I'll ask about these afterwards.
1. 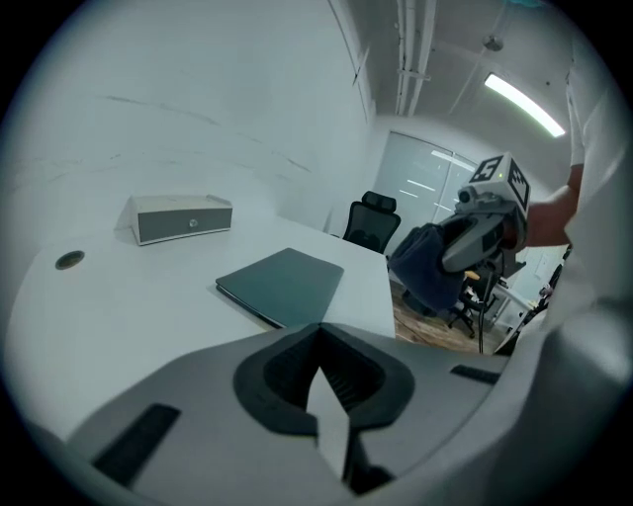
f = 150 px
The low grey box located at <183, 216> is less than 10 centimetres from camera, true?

no

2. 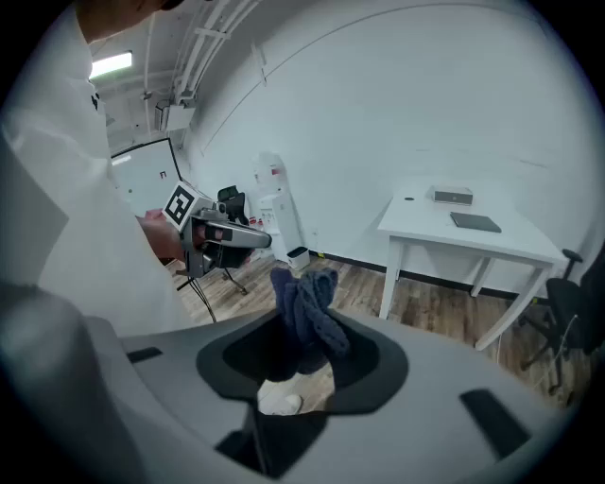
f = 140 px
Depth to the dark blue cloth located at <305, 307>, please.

~8.8 centimetres

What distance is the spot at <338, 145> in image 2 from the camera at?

~90.2 centimetres

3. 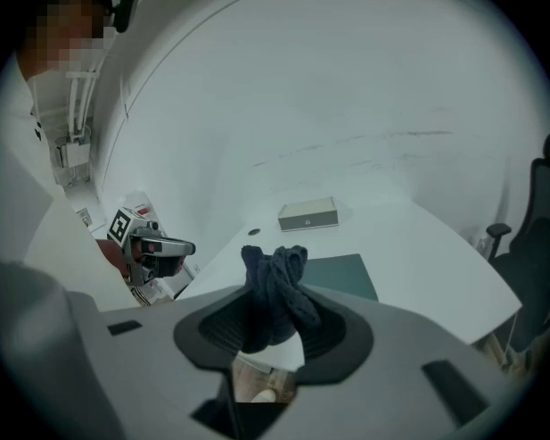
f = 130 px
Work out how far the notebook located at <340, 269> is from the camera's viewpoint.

~28.6 centimetres

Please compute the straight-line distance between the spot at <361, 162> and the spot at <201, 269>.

~139.8 centimetres

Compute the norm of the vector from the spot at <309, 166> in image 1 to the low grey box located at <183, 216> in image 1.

~77.4 centimetres

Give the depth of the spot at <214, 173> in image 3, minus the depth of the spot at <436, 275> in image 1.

55.4 centimetres

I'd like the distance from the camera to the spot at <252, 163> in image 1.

~48.8 centimetres

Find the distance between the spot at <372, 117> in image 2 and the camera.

~67.6 centimetres

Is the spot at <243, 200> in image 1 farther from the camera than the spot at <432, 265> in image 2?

no

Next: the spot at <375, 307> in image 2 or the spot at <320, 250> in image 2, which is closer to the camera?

the spot at <375, 307> in image 2

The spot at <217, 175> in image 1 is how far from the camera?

~38.7 centimetres

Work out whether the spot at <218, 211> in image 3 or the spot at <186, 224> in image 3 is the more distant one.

the spot at <186, 224> in image 3

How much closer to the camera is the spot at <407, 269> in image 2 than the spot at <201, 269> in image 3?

15.8 centimetres

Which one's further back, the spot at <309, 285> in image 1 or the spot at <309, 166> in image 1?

the spot at <309, 166> in image 1

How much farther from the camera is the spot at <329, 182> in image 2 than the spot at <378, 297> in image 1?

82.3 centimetres

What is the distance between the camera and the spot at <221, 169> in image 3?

~65.4 centimetres

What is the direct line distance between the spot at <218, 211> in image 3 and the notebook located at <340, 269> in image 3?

~70.9 centimetres

